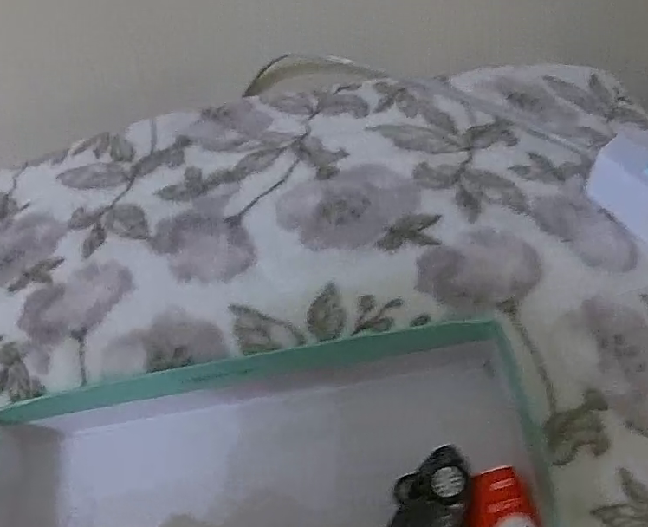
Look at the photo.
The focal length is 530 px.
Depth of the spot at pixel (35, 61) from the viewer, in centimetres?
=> Around 34 centimetres.
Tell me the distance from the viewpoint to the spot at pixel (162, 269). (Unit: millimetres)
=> Maybe 273 millimetres.
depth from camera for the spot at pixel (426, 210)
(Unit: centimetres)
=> The camera is 28 centimetres from the spot at pixel (426, 210).
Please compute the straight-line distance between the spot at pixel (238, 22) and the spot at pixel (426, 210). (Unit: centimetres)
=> Around 20 centimetres, point to point.
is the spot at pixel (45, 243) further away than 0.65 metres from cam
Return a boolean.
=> False
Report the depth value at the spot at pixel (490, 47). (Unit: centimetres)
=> It's 39 centimetres away.
